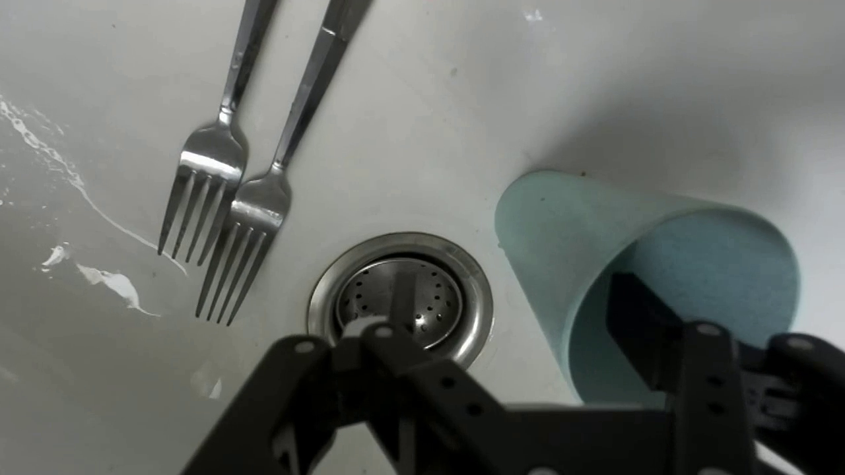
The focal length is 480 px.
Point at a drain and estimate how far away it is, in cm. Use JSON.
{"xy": [412, 264], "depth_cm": 29.2}
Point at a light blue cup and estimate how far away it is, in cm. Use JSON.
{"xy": [688, 256], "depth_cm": 19.4}
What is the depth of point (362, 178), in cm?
27.1
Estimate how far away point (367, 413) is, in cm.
11.9
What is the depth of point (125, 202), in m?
0.242
